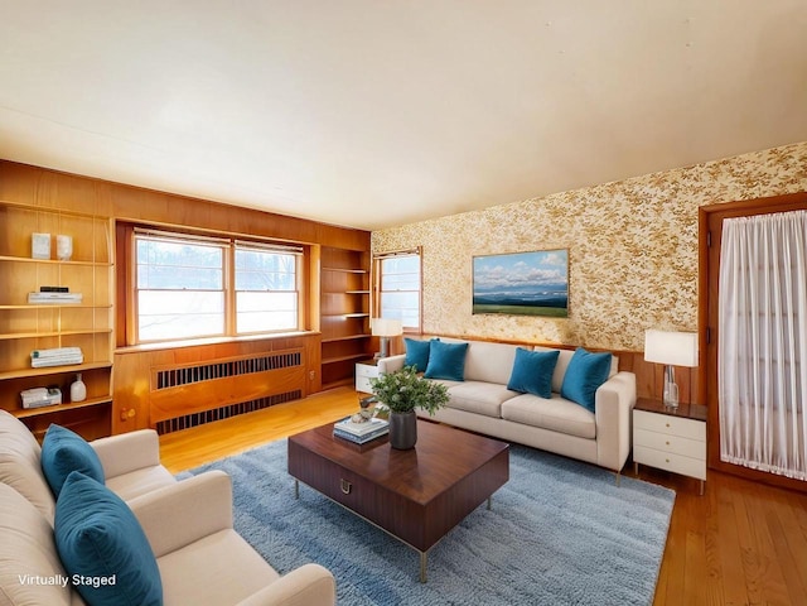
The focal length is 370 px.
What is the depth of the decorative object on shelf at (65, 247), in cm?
318.0
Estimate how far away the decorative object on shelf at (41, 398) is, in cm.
305.5
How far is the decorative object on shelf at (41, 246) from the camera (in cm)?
307.0
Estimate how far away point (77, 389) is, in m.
3.23
